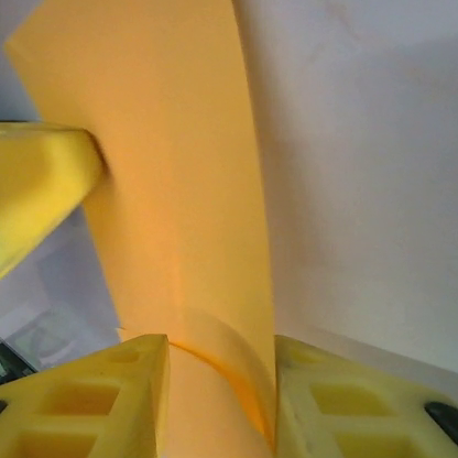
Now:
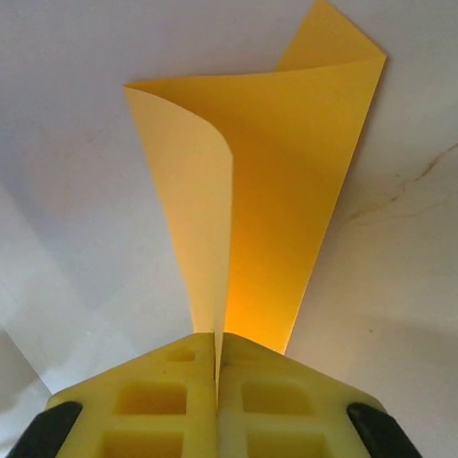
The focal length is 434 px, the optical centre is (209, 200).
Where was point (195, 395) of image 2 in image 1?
on the gripper
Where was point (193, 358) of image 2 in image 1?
on the gripper
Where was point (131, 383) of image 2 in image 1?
on the gripper
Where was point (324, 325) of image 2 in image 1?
[399, 298]
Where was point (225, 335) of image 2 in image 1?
on the gripper
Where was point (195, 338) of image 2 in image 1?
on the gripper
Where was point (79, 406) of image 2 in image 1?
on the gripper
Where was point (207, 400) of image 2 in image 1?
on the gripper
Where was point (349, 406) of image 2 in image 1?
on the gripper
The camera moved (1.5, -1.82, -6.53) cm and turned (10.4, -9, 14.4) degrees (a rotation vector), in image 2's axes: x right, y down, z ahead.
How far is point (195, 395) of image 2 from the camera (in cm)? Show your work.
Same point in image 1: it moves with the camera, so can't triangulate
Depth ≈ 6.6 cm
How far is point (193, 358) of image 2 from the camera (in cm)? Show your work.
Same point in image 1: it moves with the camera, so can't triangulate
Depth ≈ 8.1 cm
